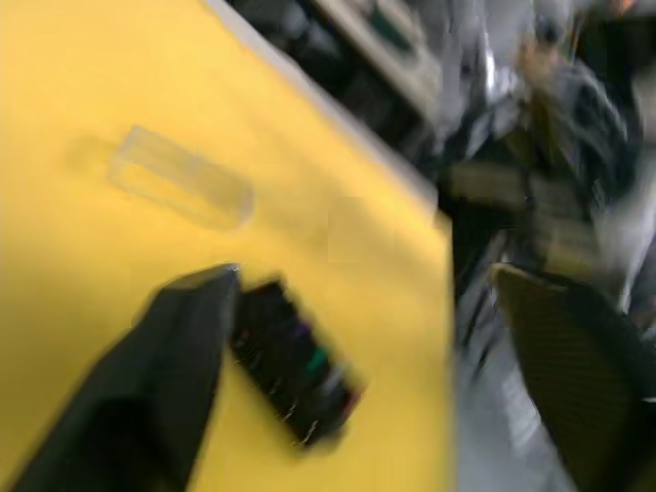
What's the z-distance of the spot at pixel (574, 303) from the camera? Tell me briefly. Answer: 71 millimeters.
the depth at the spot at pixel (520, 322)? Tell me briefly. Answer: Estimated at 90 millimeters.
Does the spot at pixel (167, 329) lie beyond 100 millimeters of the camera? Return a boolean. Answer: false
